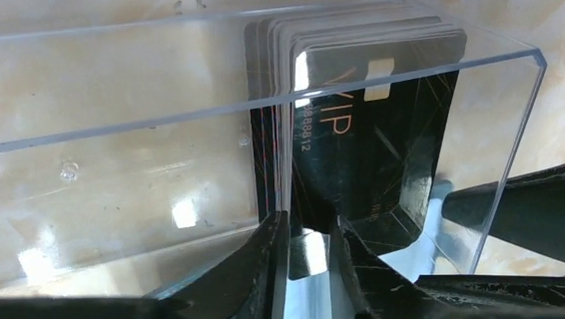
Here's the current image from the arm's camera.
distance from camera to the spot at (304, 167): 13 cm
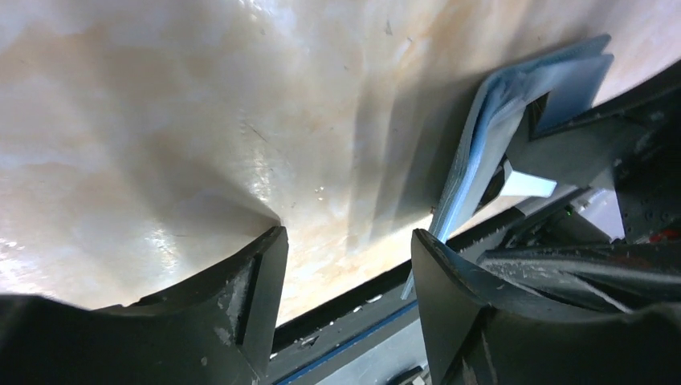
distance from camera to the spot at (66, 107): 8 cm
